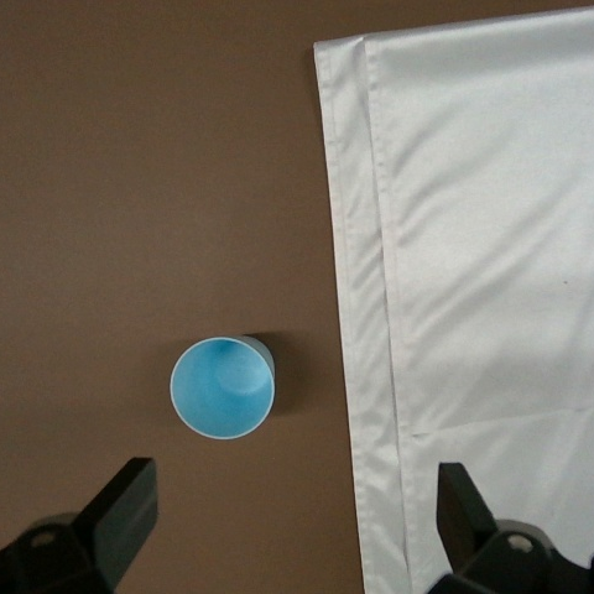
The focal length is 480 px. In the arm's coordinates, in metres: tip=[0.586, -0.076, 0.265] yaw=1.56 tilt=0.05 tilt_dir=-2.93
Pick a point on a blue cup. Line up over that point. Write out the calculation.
Blue cup: at (223, 376)
Where the gripper would land: (320, 360)
Error right in the image: about -0.088 m
Error up in the image: about -0.013 m
Image right, in the arm's axes = (cos(yaw), sin(yaw)) = (cos(1.56), sin(1.56)) = (0.011, 1.000)
Image up, in the arm's axes = (-sin(yaw), cos(yaw)) = (-1.000, 0.011)
Move = error right * image right + error up * image up = -0.088 * (0.011, 1.000) + (-0.013) * (-1.000, 0.011) = (0.012, -0.088) m
Target = tip + move = (0.586, -0.076) + (0.012, -0.088) = (0.598, -0.164) m
Distance to move = sqrt(0.012^2 + (-0.088)^2) = 0.089 m
Already lined up (within 0.02 m)? 0.089 >= 0.02, so no
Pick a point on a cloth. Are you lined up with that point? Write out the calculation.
Cloth: at (524, 163)
Where the gripper would land: (320, 360)
Error right in the image: about 0.181 m
Error up in the image: about 0.171 m
Image right, in the arm's axes = (cos(yaw), sin(yaw)) = (cos(1.56), sin(1.56)) = (0.011, 1.000)
Image up, in the arm's axes = (-sin(yaw), cos(yaw)) = (-1.000, 0.011)
Move = error right * image right + error up * image up = 0.181 * (0.011, 1.000) + 0.171 * (-1.000, 0.011) = (-0.169, 0.183) m
Target = tip + move = (0.586, -0.076) + (-0.169, 0.183) = (0.417, 0.107) m
Distance to move = sqrt((-0.169)^2 + 0.183^2) = 0.249 m
Lined up (within 0.02 m)? 0.249 >= 0.02, so no
